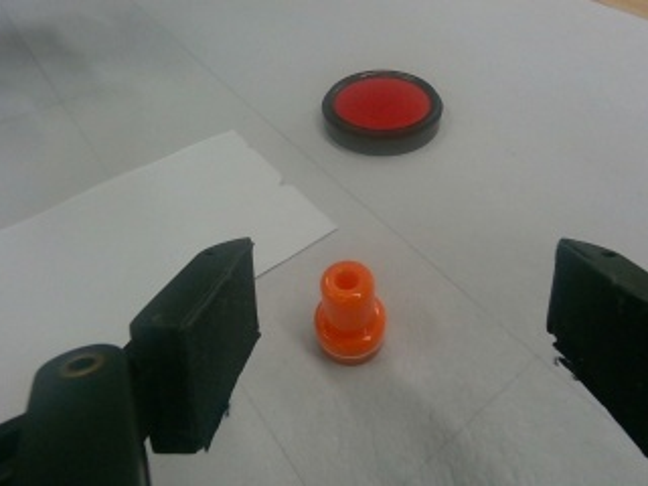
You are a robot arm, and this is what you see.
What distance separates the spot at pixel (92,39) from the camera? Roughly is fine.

The camera is 0.35 m from the spot at pixel (92,39).

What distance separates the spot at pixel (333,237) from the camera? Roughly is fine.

The camera is 0.20 m from the spot at pixel (333,237).

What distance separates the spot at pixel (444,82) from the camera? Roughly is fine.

The camera is 0.28 m from the spot at pixel (444,82).

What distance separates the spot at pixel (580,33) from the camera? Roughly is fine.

The camera is 0.31 m from the spot at pixel (580,33).

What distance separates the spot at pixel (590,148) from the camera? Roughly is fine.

The camera is 0.23 m from the spot at pixel (590,148).

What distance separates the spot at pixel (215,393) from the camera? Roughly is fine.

The camera is 0.08 m from the spot at pixel (215,393).

